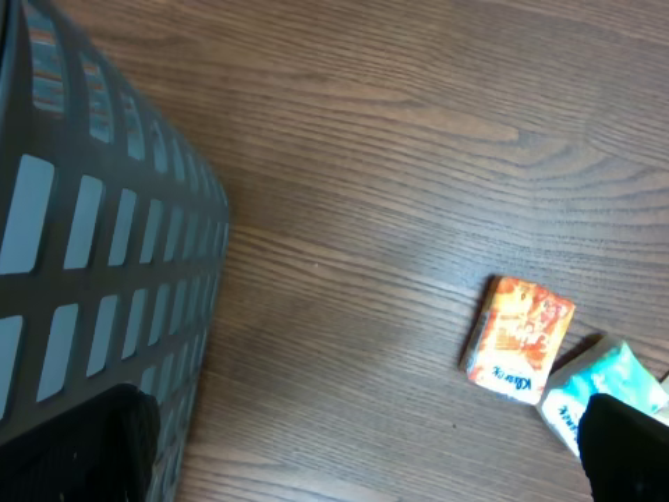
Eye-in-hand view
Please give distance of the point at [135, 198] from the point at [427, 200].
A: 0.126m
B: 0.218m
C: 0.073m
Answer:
B
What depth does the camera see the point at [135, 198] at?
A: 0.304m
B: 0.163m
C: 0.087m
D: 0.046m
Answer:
B
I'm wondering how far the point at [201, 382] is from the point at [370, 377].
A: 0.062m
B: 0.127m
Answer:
B
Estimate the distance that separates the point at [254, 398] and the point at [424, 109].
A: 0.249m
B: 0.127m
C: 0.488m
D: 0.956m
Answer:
A
